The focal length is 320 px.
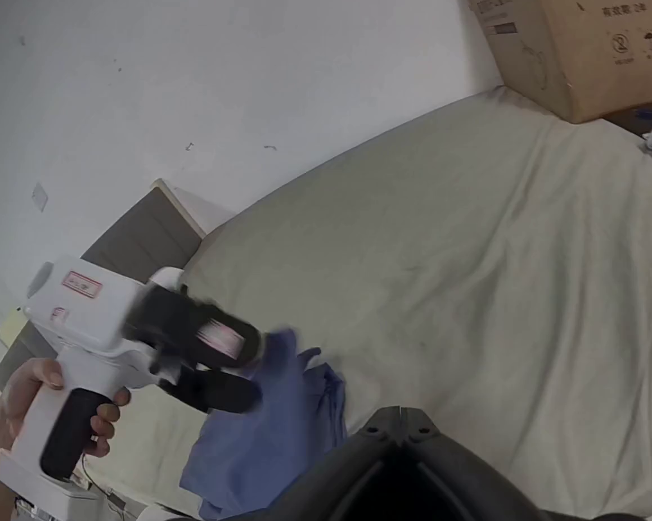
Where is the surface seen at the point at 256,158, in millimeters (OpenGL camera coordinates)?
(-310, 435, -1341)

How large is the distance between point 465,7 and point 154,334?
4.063 feet

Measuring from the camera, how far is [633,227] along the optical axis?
0.756 feet

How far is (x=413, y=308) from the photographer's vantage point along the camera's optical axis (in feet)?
1.148

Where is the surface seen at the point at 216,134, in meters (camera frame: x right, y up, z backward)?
(-0.494, 0.543, -1.306)

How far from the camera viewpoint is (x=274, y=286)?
610mm

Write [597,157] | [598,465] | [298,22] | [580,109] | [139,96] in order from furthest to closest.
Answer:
[139,96]
[298,22]
[580,109]
[597,157]
[598,465]

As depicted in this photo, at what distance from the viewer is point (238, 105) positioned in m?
1.213

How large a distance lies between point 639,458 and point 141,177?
191.6 cm

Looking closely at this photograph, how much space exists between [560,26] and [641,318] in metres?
0.538

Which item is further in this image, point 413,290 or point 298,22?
point 298,22

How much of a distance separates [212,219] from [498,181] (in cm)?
141.7

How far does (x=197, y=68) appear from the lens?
3.737 feet

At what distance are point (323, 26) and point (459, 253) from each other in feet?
3.419

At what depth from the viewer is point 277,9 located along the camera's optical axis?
0.951m

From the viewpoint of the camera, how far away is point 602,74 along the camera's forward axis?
380mm

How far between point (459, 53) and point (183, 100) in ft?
3.701

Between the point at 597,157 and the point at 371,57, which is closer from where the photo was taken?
the point at 597,157

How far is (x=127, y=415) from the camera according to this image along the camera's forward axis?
610 mm

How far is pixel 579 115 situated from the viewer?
44.9 cm

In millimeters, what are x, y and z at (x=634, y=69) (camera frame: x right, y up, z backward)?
(566, 397, -342)

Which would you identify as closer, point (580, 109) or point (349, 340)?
point (349, 340)

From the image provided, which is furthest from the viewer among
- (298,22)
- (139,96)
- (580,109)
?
(139,96)
